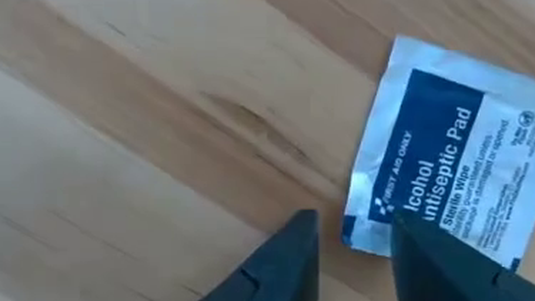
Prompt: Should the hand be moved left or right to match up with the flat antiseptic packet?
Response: right

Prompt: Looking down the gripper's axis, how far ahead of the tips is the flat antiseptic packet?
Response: 0.010 metres

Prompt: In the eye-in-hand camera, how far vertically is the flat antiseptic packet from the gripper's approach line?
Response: up by 0.013 metres

